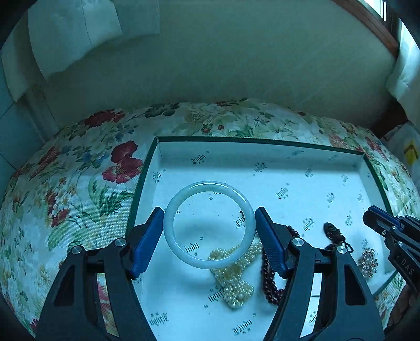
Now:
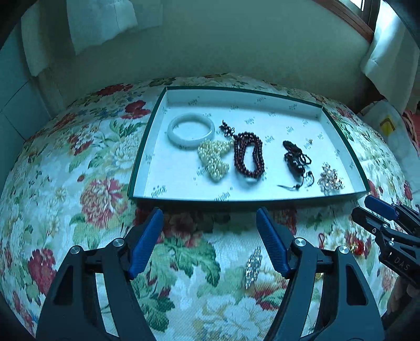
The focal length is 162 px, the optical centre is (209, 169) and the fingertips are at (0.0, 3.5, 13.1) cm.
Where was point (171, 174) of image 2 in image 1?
[173, 298]
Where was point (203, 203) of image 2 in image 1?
out of view
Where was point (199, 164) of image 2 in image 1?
[211, 285]
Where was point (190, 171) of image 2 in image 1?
[199, 295]
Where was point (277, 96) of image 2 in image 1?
[315, 148]
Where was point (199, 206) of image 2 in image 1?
out of view
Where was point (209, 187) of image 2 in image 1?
[226, 316]
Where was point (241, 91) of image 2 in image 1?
[268, 144]
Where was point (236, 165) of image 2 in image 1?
[263, 282]
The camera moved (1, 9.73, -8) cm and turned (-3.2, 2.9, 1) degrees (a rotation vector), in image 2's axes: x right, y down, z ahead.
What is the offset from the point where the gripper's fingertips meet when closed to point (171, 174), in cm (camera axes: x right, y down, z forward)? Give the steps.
Same point in image 1: (173, 298)
Lens distortion: too large to triangulate
Depth by eye ~ 19.3 cm
Right of the camera ~ -4.7 cm
Down from the camera ~ 0.6 cm
From the fingertips = (right, down, depth) - fingertips = (-4.7, 0.6, 19.3) - (0.0, 3.5, 13.1) = (-4.7, -2.9, 6.2) cm
Is that point where the fingertips would close? no
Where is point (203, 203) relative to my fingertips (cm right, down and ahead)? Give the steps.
Same point in image 1: out of view, so can't triangulate
Depth by eye ~ 14.4 cm
Right of the camera = (x - centre x) * depth / focal length = (203 - 209) * 14.4 / 162 = -0.5 cm
Down from the camera = (y - centre y) * depth / focal length = (203 - 169) * 14.4 / 162 = 3.0 cm
From the fingertips = (right, down, depth) - fingertips = (-0.5, 3.0, 14.4) - (0.0, 3.5, 13.1) = (-0.5, -0.5, 1.3) cm
Is that point where the fingertips would close? maybe
